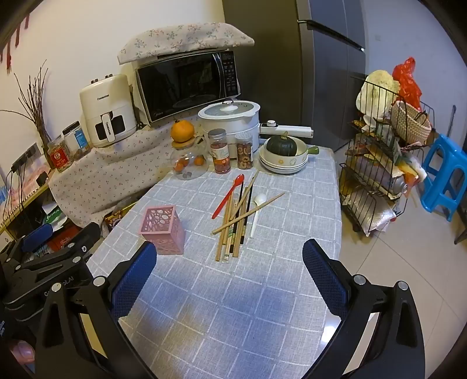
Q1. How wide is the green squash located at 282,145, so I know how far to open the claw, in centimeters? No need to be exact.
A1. 10 cm.

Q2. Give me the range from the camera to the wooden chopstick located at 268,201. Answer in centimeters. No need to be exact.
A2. 50 cm.

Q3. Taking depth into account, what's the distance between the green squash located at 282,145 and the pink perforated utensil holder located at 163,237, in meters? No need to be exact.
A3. 0.43 m.

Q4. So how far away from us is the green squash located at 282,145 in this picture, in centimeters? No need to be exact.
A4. 53 cm.

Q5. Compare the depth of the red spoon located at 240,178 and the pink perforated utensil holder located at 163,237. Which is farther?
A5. The red spoon.

